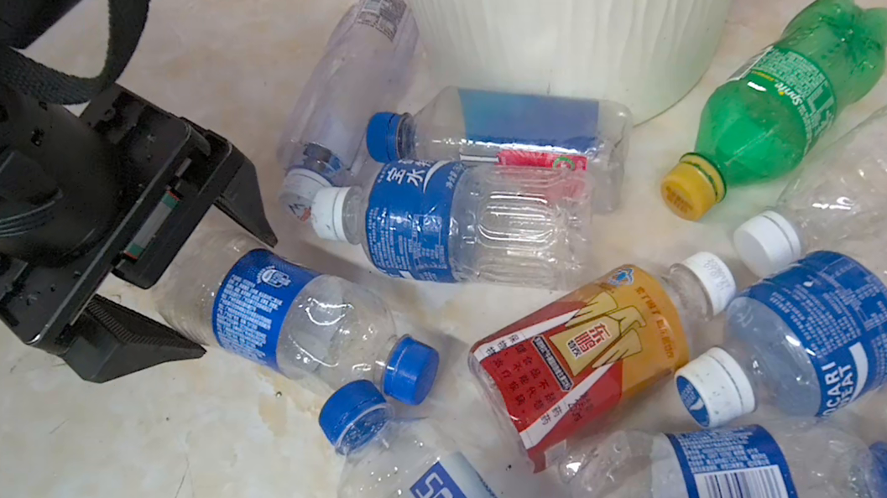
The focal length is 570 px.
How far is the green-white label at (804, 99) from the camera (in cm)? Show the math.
Real size ≈ 5.3 cm
Opposite edges: (763, 52), (828, 126)
Size in pixels = √((828 − 763)² + (126 − 52)²) = 98 px
Depth = focal length × real size ÷ size in pixels = 570 × 5.3 ÷ 98 = 30.8 cm
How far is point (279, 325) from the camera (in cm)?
28.0
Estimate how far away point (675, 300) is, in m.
0.276
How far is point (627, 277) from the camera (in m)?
0.269
